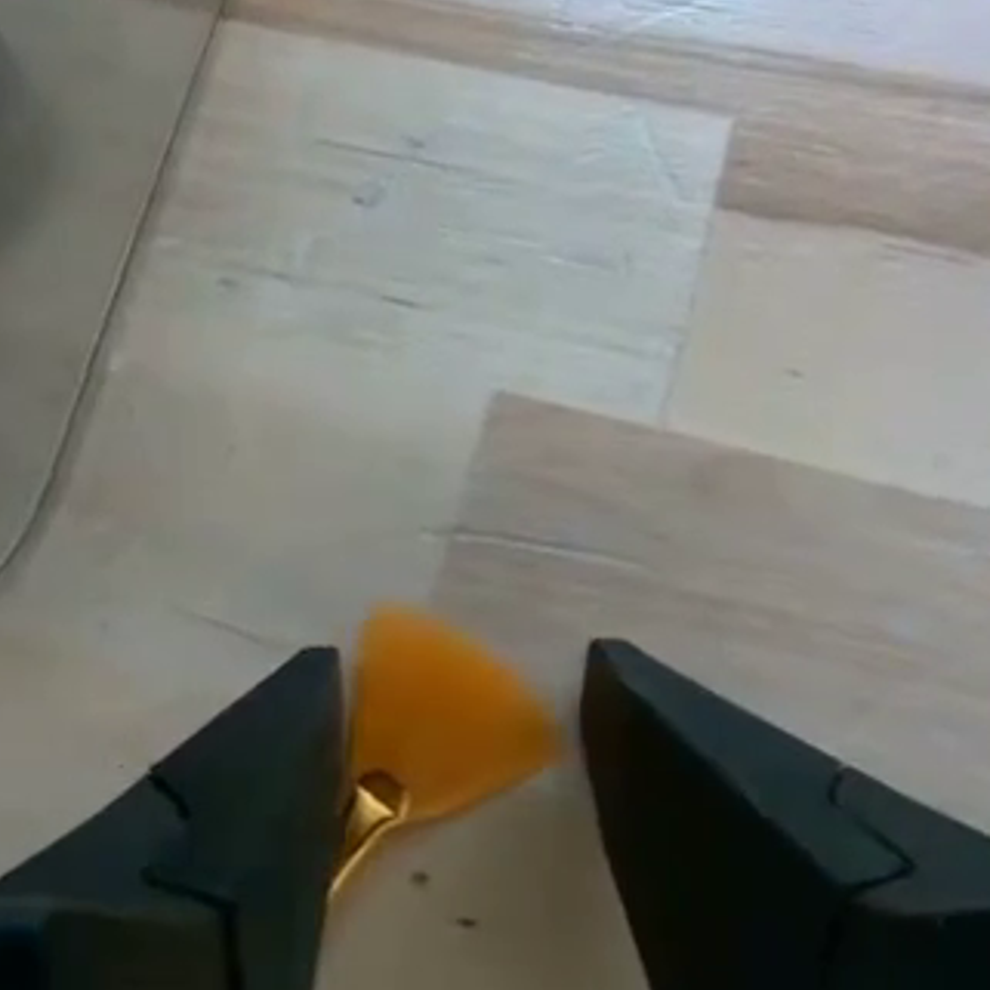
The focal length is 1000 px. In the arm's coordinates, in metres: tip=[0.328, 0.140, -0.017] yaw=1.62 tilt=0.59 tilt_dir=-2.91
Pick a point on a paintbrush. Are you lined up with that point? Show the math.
Paintbrush: pixel (448, 720)
Where the gripper would land: (488, 692)
Offset right in the picture ≈ -0.004 m
Offset up in the picture ≈ -0.004 m
Picture right, in the arm's axes = (cos(yaw), sin(yaw)) = (cos(1.62), sin(1.62)) = (-0.049, 0.999)
Picture up, in the arm's axes = (-sin(yaw), cos(yaw)) = (-0.999, -0.049)
Move = offset right × picture right + offset up × picture up = -0.004 × (-0.049, 0.999) + (-0.004) × (-0.999, -0.049) = (0.004, -0.004) m
Target = tip + move = (0.328, 0.140) + (0.004, -0.004) = (0.332, 0.136) m
Length of the move = √(0.004² + (-0.004)²) = 0.006 m
Lined up (within 0.02 m)? 0.006 < 0.02, so yes
